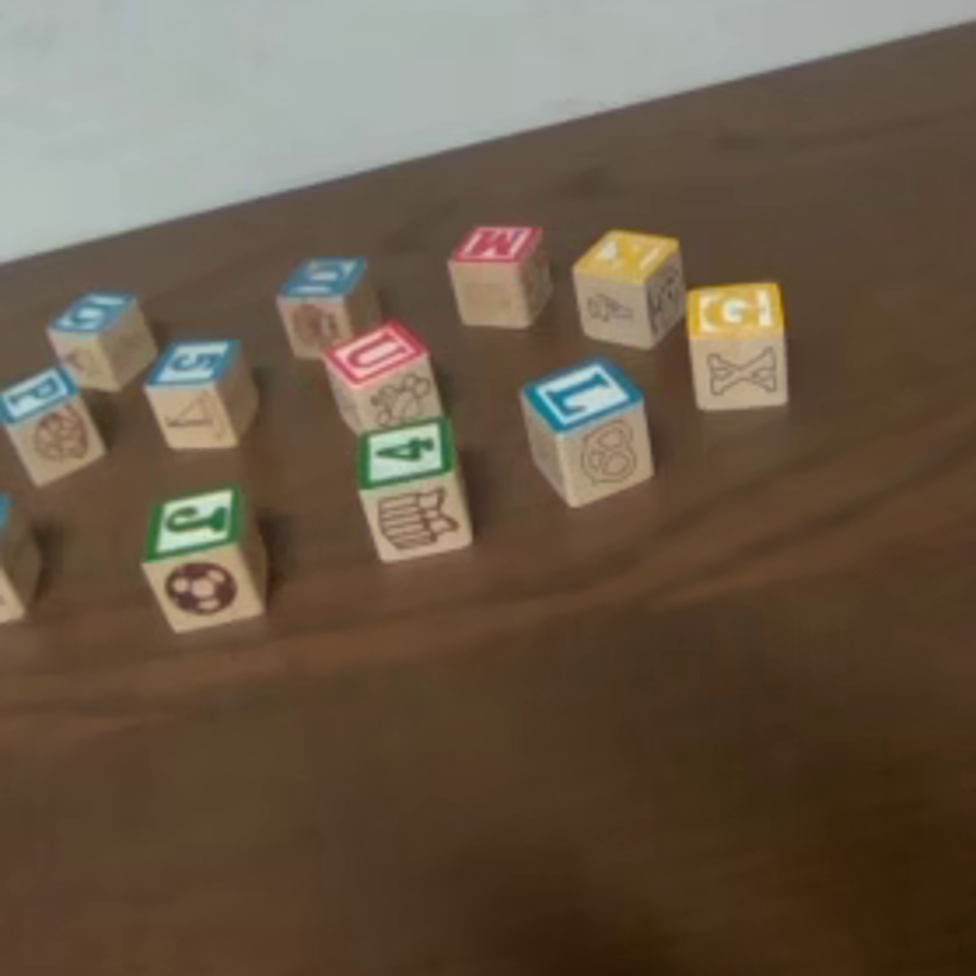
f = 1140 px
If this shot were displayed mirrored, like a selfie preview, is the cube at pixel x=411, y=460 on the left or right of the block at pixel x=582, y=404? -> right
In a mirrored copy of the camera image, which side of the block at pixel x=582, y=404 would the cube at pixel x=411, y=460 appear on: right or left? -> right
